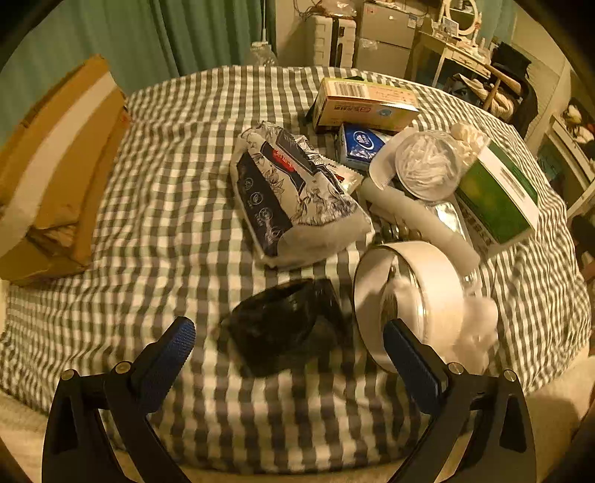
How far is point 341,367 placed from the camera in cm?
14.7

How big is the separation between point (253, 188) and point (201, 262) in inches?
2.92

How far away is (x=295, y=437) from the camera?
124 mm

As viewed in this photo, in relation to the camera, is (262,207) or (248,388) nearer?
(248,388)

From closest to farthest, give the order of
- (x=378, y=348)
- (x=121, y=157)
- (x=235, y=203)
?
(x=378, y=348)
(x=235, y=203)
(x=121, y=157)

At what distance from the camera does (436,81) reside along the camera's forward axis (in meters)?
1.079

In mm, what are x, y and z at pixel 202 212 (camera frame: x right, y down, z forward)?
(-81, -37, 199)

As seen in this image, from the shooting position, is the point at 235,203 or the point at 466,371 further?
the point at 235,203

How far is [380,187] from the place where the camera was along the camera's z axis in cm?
18.6

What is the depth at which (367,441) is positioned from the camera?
0.391 ft

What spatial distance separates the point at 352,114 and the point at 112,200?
29.2cm

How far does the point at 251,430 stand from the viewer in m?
0.126

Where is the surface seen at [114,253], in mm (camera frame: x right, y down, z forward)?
(-180, 2, 183)

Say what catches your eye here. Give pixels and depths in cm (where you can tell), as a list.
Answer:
- white tape roll (409, 297)
- black bag (286, 327)
- floral pouch (297, 197): 15.2 cm
- checked bed (167, 186): 21.2 cm

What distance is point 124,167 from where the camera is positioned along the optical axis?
234mm

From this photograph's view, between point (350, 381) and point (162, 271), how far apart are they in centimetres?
17.6

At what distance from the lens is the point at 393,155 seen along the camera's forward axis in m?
0.188

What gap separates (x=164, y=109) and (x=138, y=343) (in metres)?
0.326
